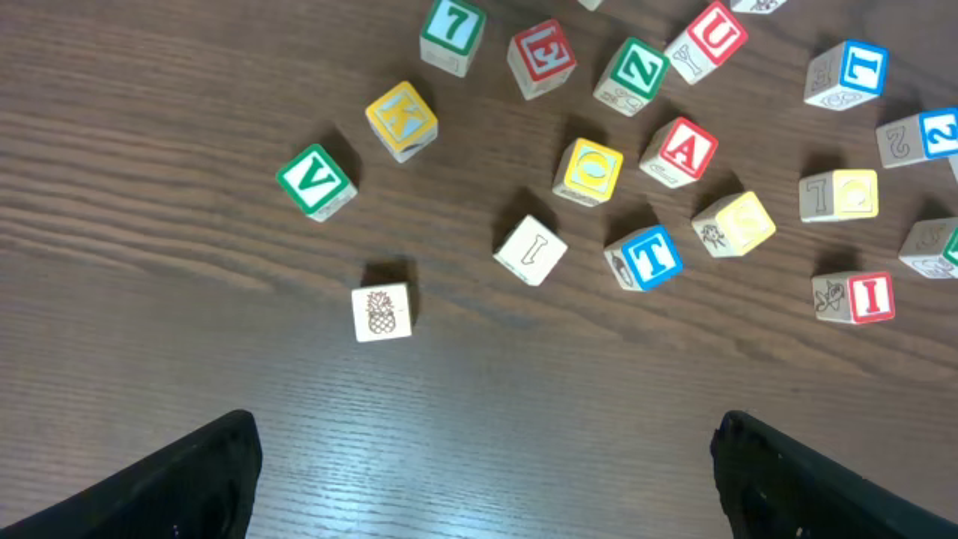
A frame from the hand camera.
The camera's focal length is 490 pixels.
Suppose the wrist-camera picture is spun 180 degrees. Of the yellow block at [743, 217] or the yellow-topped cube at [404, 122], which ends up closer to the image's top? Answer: The yellow block.
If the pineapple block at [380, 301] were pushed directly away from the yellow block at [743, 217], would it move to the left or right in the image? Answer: Left.
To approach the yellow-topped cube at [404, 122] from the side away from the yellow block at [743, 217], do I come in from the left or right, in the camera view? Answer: Left.
